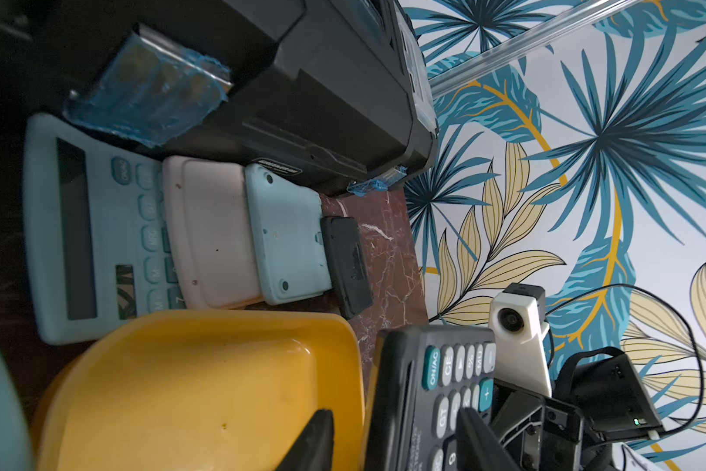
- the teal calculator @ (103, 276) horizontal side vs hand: left
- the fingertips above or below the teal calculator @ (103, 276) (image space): below
